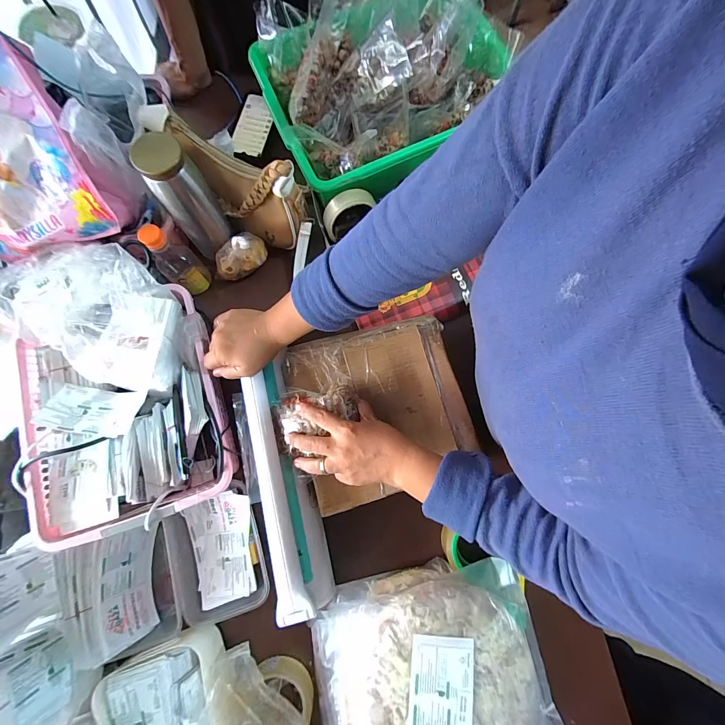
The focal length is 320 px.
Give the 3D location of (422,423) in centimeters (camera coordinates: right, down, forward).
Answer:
(8.3, 8.5, 45.0)

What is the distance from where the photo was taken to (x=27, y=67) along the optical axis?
1.279ft

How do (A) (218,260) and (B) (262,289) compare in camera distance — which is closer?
(A) (218,260)

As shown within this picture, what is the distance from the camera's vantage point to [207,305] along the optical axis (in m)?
0.599

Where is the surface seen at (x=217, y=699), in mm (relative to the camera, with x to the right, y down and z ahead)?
(-174, 404, 387)

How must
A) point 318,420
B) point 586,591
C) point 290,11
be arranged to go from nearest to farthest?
1. point 586,591
2. point 318,420
3. point 290,11

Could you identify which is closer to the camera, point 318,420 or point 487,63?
point 318,420

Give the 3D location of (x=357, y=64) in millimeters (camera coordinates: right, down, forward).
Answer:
(-7, -457, 496)

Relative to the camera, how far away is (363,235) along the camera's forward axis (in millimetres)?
313

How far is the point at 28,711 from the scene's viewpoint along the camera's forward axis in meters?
0.377

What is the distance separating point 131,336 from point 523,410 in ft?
1.528

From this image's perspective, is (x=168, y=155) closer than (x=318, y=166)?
Yes

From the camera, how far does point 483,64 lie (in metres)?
0.545

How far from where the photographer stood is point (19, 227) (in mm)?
415

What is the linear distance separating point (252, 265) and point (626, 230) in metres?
0.513

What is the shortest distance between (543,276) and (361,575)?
0.466m

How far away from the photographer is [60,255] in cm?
44.3

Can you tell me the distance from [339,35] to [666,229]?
611mm

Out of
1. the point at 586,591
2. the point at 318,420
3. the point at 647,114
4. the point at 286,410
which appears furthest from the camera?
the point at 286,410

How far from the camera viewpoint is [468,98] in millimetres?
535

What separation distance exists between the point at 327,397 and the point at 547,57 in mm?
355

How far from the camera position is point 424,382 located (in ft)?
1.527

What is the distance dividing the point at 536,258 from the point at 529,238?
0.015 meters
